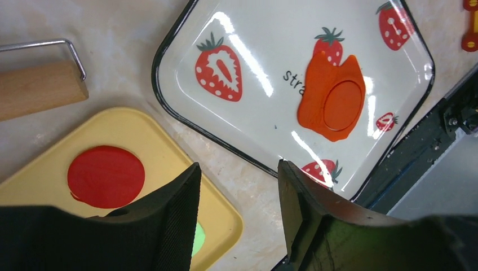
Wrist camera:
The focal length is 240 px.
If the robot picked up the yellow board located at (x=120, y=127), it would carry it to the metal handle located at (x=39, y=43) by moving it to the left in the frame.
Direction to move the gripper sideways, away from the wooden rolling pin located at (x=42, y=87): right.
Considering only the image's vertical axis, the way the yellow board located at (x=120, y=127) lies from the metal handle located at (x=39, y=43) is down.
